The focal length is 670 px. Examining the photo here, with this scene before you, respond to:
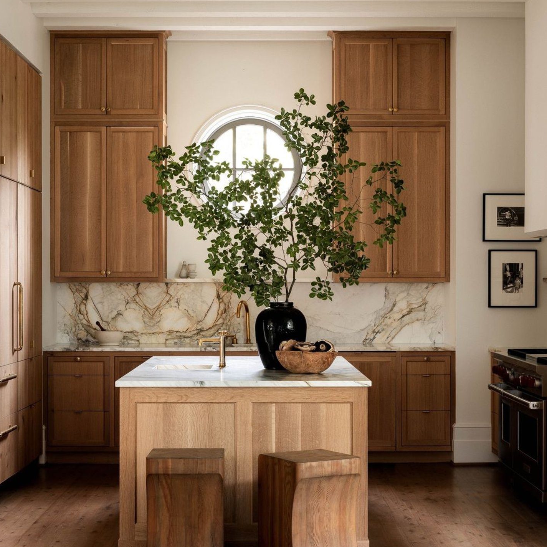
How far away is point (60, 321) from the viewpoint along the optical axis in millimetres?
5636

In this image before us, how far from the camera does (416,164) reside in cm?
536

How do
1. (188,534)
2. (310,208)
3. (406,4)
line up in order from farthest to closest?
(406,4) > (310,208) > (188,534)

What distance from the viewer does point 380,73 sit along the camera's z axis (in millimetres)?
5358

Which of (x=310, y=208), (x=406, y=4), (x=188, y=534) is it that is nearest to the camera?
(x=188, y=534)

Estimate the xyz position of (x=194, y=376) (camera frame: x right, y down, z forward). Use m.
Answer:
(-0.40, 0.52, 3.37)

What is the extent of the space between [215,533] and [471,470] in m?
2.67

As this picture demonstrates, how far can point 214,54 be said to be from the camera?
5.73m

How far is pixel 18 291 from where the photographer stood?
456 centimetres

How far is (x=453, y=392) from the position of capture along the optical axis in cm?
517

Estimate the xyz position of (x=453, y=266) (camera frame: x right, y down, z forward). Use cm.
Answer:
(142, -6, 527)

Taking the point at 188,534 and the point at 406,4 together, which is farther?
the point at 406,4

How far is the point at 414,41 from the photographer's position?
537cm

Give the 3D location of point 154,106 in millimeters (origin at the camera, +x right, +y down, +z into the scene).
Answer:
(-945, -1333, 5327)

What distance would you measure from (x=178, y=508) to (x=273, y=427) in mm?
601

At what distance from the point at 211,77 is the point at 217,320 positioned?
6.83 feet

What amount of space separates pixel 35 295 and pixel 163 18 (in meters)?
2.35

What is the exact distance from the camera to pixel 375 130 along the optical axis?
211 inches

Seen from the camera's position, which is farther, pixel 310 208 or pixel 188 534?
pixel 310 208

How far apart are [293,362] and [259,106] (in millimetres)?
2976

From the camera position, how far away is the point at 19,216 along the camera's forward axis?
4.61 metres

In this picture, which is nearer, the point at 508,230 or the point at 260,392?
the point at 260,392

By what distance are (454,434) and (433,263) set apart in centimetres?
134
